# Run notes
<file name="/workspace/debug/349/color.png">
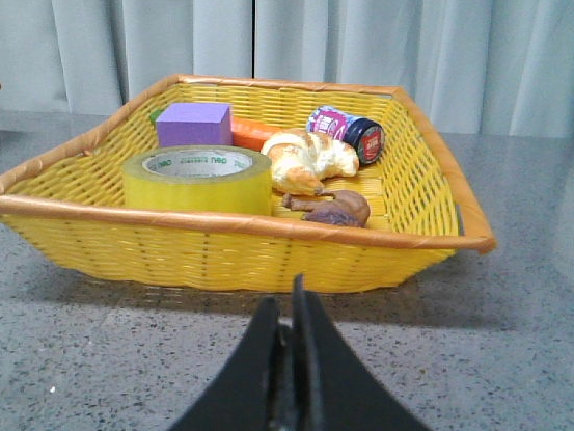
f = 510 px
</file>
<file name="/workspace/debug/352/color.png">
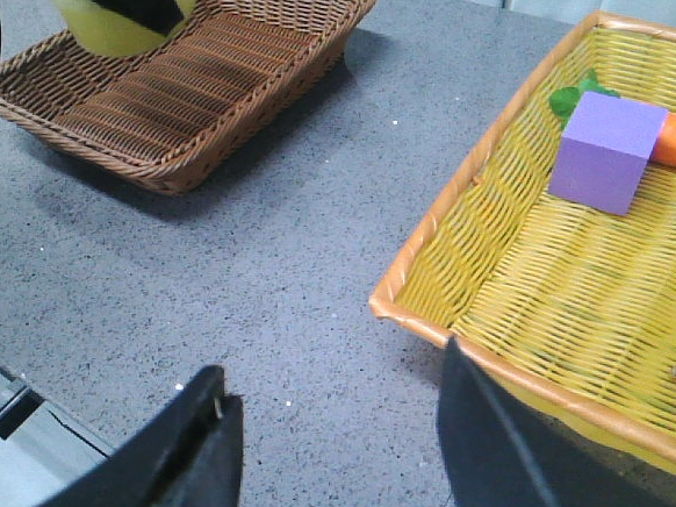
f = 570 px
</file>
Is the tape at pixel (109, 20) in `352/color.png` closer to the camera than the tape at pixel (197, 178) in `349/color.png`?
No

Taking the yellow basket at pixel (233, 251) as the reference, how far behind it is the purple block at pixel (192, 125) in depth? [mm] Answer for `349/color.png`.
176

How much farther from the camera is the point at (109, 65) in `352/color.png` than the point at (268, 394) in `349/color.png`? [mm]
513

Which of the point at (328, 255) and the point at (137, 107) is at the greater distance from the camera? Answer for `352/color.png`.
point at (137, 107)

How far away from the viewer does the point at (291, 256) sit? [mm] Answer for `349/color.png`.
288

